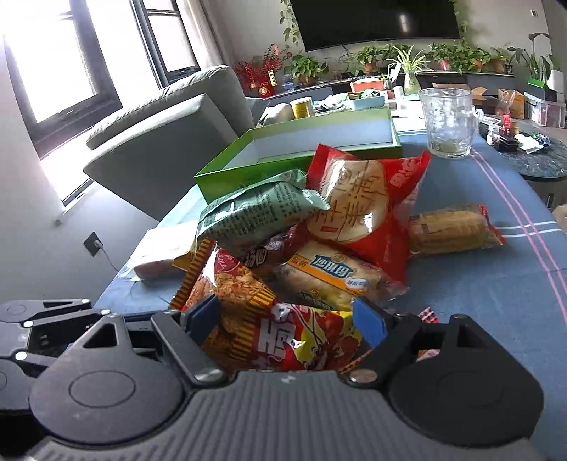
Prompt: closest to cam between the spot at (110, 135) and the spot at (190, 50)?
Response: the spot at (110, 135)

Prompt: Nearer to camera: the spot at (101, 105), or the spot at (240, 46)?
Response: The spot at (101, 105) is closer.

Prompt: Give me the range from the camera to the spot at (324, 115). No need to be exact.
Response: Its depth is about 43 cm.

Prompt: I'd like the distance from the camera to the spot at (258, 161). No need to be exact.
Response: It's about 51 cm away.

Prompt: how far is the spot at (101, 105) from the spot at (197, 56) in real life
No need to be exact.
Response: Roughly 121 cm.

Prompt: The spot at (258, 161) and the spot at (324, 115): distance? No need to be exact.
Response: 16 cm or so.

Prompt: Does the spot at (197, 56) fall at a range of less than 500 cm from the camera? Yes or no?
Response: yes

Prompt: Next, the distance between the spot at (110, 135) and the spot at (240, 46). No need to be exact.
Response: It's about 210 cm.

